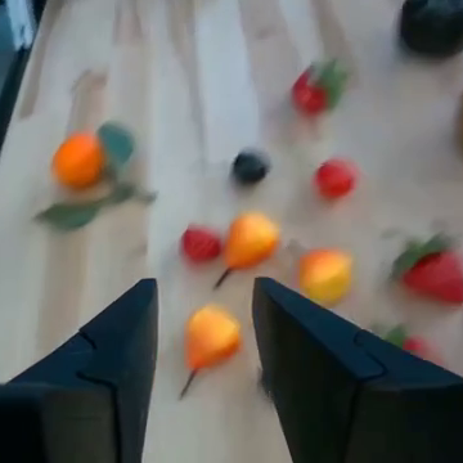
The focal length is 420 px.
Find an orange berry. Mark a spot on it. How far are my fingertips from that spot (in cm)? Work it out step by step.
Where the fingertips would meet: at (214, 299), depth ≈ 10.9 cm
Orange berry: at (212, 336), depth ≈ 22.0 cm
Ahead = object depth - fingertip depth = 22.0 - 10.9 = 11.1 cm
Right of the fingertips ≈ 1.0 cm
Down from the fingertips ≈ 3.8 cm
Total distance = √(ahead² + right² + down²) = √(11.1² + 1.0² + 3.8²) = 11.8 cm
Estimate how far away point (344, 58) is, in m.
0.353
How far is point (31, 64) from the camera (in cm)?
45.0
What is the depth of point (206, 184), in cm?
30.9
